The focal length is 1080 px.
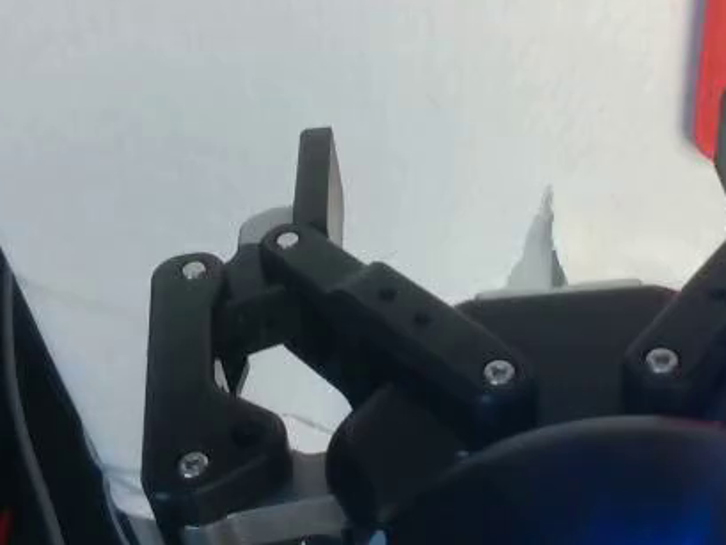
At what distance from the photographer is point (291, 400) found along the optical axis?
84.9 centimetres

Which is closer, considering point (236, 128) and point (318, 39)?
point (318, 39)

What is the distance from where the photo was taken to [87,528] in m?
1.21

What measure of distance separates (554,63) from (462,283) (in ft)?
0.62

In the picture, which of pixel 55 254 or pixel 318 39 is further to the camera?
pixel 55 254

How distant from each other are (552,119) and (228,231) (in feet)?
0.75

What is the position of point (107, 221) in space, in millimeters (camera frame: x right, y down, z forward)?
(-171, -35, 726)

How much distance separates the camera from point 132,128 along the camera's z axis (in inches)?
26.32

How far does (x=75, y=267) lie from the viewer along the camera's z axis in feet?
2.49

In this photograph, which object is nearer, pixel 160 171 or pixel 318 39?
pixel 318 39

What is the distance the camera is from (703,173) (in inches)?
26.60

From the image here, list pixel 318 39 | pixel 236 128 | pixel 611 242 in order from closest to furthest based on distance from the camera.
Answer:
pixel 318 39 → pixel 236 128 → pixel 611 242

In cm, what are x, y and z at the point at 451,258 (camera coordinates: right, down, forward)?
(6.1, -1.0, 73.9)

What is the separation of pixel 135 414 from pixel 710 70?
518mm

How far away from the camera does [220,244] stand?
73.7 cm

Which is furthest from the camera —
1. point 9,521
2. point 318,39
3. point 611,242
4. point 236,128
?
point 9,521

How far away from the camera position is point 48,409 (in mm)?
1273

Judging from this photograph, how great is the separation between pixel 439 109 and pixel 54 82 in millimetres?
230

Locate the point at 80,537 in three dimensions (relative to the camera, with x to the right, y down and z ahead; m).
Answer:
(-0.312, 0.292, 1.203)

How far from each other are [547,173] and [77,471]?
763 mm

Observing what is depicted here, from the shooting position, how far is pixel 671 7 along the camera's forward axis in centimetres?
59.3

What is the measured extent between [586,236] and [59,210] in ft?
1.15

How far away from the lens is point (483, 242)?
727 mm
